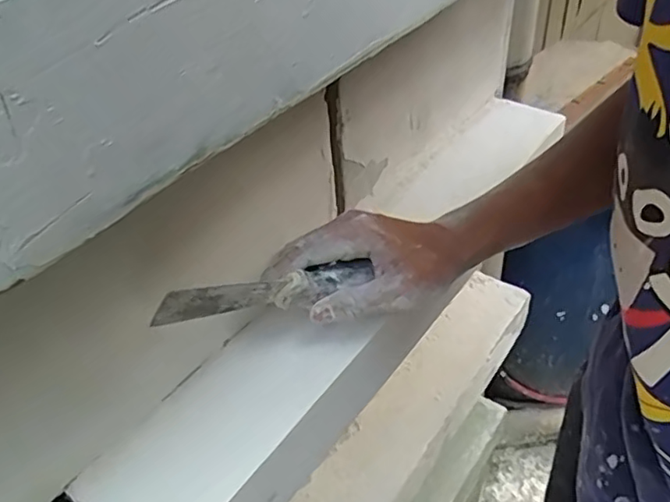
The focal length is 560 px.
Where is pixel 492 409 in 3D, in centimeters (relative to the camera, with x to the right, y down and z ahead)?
(27.9, 28.2, 102.2)

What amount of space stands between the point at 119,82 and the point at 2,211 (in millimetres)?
54

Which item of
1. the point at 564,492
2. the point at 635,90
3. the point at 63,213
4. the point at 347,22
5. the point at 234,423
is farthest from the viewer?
the point at 564,492

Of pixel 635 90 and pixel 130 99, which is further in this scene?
pixel 635 90

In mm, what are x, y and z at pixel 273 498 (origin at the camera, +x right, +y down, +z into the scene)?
(-41, 165, 378)

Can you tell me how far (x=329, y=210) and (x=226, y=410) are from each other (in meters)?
0.18

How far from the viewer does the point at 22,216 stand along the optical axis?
168mm

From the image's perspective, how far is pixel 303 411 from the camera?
37.4 cm

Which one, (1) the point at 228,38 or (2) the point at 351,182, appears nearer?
(1) the point at 228,38

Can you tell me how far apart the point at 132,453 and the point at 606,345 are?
0.40 m

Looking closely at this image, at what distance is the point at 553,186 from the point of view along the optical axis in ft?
1.45

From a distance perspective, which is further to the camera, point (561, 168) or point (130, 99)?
point (561, 168)

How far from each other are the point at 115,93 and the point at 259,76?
69 mm

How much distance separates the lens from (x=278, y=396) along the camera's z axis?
0.39 m

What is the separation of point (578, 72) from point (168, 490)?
1.38 metres

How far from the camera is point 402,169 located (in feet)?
1.82

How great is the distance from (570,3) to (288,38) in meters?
1.92

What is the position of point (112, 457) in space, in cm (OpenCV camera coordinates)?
(-13.9, 12.9, 34.9)

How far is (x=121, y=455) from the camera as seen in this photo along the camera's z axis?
1.154 ft

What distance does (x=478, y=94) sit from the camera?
0.65 m

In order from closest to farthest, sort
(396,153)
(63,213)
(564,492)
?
1. (63,213)
2. (396,153)
3. (564,492)

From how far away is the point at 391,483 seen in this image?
630 millimetres

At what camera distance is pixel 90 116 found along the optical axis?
0.17 metres
